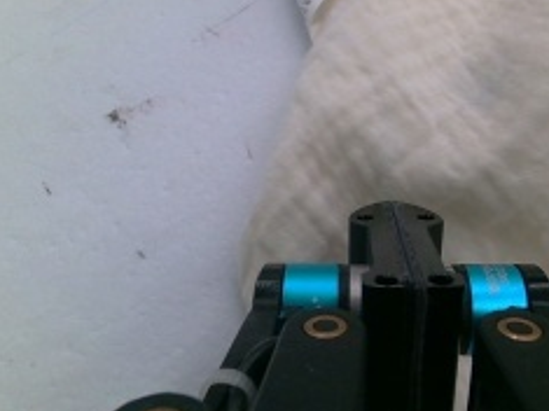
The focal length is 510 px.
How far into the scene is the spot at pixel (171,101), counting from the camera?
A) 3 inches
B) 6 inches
B) 6 inches
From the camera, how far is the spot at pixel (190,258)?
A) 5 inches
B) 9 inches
A) 5 inches
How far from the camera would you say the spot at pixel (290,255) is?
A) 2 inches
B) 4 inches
B) 4 inches
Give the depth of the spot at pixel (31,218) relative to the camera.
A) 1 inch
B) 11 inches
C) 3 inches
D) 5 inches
D) 5 inches
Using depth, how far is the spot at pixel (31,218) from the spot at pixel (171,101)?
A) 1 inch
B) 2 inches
B) 2 inches
